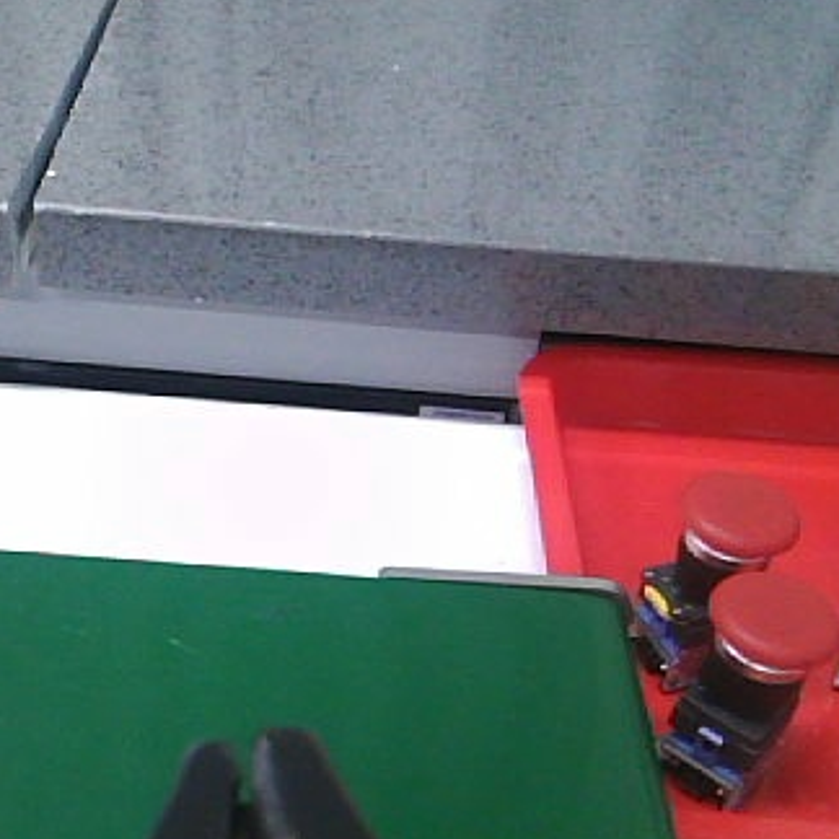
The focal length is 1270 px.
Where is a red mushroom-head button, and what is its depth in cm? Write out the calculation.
Position in the image: (739, 514)
Opposite edges: (684, 516), (798, 516)
Size in pixels = 798 − 684 = 114 px
Physical size ≈ 3.6 cm
Depth = focal length × physical size ÷ size in pixels = 1270 × 3.6 ÷ 114 = 40.1 cm
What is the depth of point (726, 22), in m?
0.69
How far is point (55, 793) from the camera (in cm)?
33.7
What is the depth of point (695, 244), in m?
0.51
